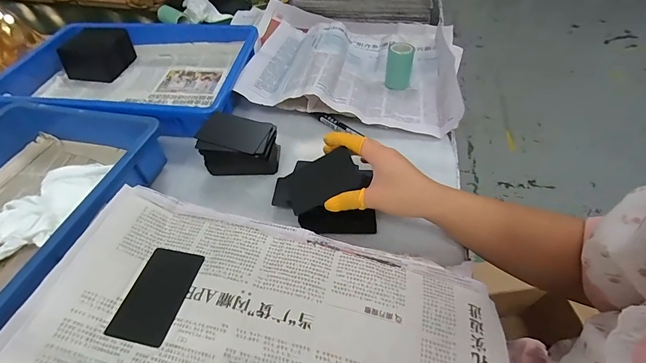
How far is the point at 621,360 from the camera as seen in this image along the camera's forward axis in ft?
0.71

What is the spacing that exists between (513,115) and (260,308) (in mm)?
1663

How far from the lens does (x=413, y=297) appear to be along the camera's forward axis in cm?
30.9

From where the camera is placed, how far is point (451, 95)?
50.4 centimetres

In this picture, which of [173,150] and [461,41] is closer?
[173,150]

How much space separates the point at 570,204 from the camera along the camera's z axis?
1.32 meters

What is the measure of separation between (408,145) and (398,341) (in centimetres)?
27.3

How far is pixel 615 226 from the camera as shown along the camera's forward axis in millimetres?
275

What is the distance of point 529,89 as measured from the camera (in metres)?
1.73

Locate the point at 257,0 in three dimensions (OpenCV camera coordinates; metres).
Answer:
(-0.157, -0.434, 0.818)

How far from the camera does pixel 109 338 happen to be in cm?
28.4

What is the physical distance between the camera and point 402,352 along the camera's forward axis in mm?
277

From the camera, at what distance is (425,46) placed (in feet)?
2.09

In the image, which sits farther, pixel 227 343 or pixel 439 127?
pixel 439 127

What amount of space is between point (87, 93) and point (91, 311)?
0.44m

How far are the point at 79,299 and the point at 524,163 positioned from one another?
1567 mm

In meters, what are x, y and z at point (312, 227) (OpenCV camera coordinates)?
(-0.012, 0.053, 0.396)

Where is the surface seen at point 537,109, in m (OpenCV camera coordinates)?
(1.017, -0.343, 1.619)

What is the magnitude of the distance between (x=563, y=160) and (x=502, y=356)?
143.4cm

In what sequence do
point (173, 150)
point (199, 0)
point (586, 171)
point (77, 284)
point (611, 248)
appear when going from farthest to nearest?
point (586, 171)
point (199, 0)
point (173, 150)
point (77, 284)
point (611, 248)

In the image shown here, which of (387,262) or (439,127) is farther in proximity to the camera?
(439,127)

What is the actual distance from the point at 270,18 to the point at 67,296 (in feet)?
1.95

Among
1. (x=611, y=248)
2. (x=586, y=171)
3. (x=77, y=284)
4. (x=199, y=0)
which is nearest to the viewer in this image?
(x=611, y=248)
